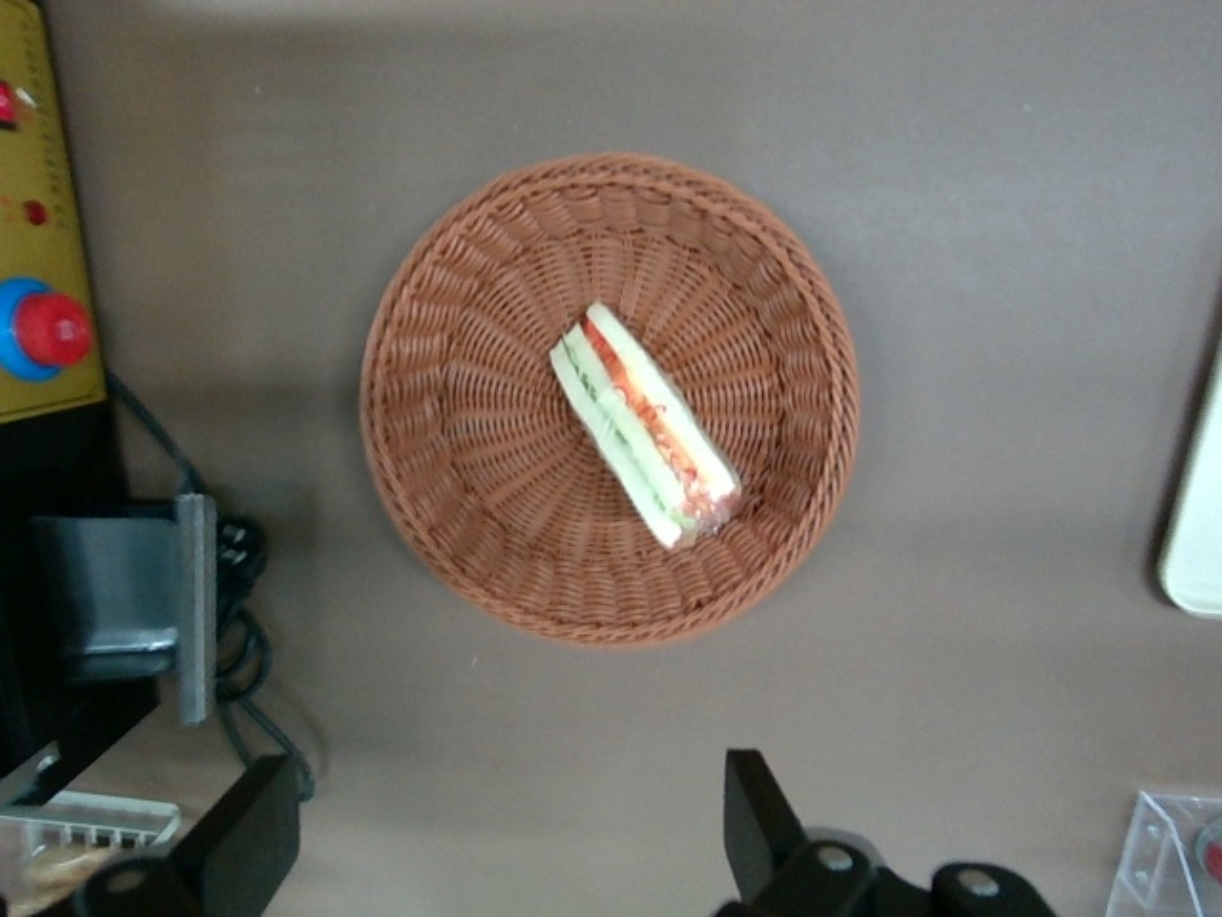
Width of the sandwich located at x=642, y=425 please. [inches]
2.0
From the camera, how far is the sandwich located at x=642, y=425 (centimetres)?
39.7
